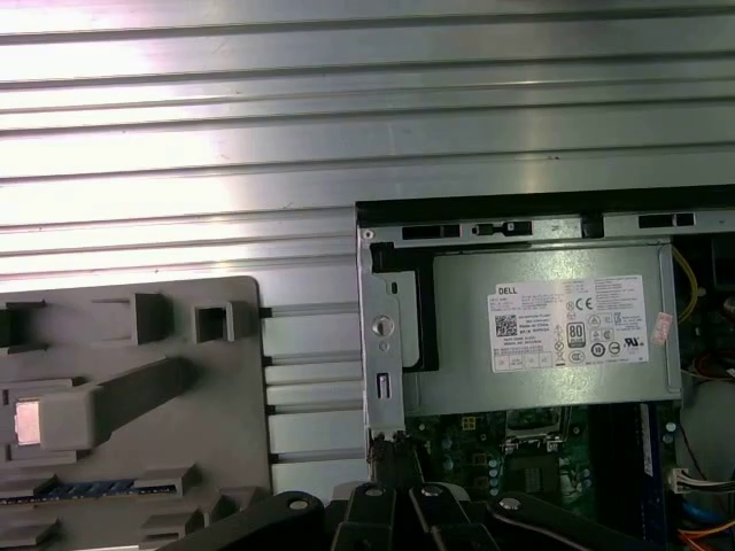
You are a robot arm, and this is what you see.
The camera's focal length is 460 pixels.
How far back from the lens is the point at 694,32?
about 0.39m

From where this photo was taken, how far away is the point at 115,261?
about 0.37m

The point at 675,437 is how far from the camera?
about 0.36m

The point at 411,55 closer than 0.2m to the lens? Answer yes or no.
no

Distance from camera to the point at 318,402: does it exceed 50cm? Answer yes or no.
no

